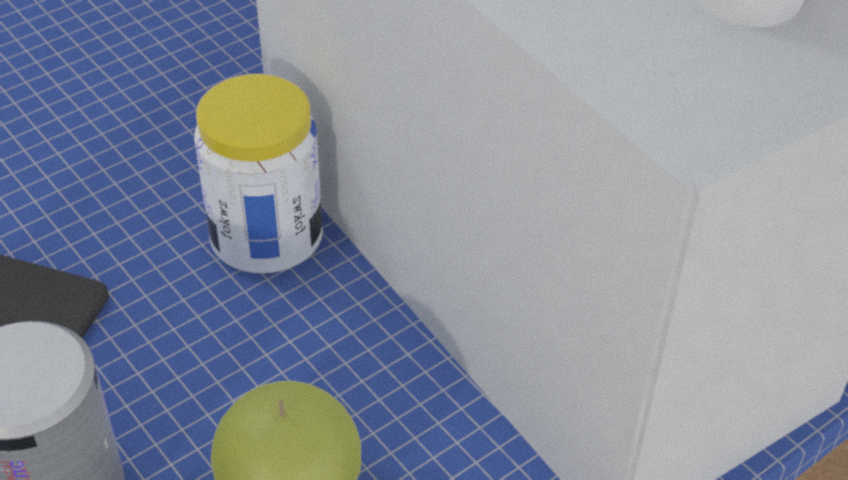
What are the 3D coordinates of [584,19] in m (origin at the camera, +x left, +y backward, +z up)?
(-0.074, -0.600, 0.102)

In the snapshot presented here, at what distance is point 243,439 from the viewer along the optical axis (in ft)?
2.193

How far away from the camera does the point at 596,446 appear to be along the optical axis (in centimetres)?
68.1

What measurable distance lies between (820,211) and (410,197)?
0.811ft

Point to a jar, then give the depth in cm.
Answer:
[259, 172], 77.3 cm

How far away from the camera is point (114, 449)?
0.697 meters

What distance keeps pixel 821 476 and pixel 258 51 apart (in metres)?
0.616

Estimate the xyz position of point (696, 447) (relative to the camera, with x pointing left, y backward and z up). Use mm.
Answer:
(-145, -690, -110)

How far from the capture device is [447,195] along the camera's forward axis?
2.334ft

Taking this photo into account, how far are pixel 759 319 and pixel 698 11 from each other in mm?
152

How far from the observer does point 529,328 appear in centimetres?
69.2

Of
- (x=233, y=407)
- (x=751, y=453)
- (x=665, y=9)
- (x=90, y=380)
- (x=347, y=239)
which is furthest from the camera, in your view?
(x=347, y=239)

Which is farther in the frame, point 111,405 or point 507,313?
point 111,405

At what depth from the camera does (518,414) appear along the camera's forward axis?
748 mm

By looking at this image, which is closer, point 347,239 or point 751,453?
point 751,453

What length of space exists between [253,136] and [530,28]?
9.06 inches

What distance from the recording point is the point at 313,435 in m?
0.669

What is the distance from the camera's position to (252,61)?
0.996m
